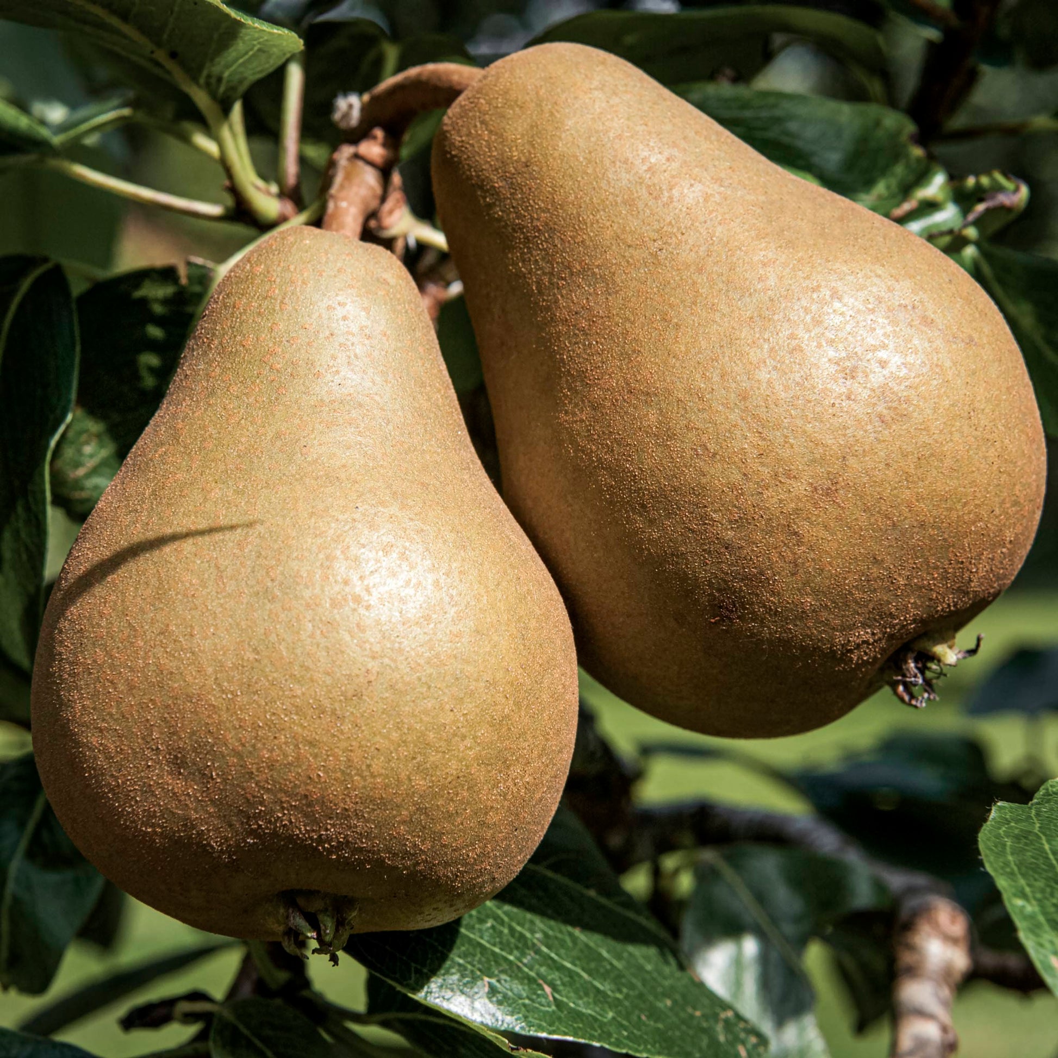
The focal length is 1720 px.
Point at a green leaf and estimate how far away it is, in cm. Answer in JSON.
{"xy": [720, 39], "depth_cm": 30.0}
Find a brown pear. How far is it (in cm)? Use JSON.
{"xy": [308, 626], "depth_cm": 20.5}
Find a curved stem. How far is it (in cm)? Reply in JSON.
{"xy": [132, 188], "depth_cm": 28.1}
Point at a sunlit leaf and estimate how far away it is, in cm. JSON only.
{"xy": [564, 963], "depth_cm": 24.8}
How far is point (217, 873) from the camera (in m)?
0.21
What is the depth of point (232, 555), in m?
0.21
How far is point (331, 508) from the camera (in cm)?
21.0
